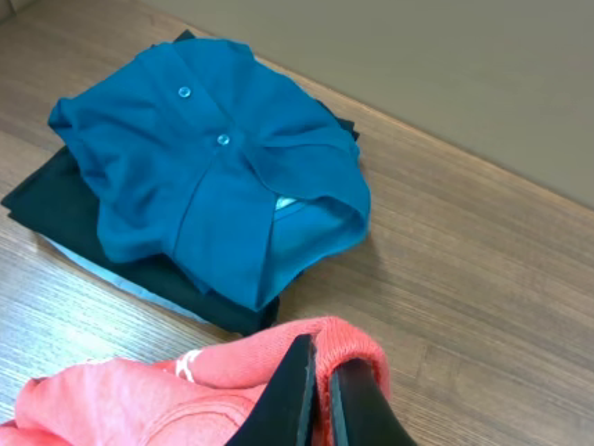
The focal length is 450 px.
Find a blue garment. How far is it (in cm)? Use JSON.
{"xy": [198, 136], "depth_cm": 41.5}
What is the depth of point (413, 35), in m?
0.52
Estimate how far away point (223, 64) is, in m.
0.44
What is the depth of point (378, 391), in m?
0.07
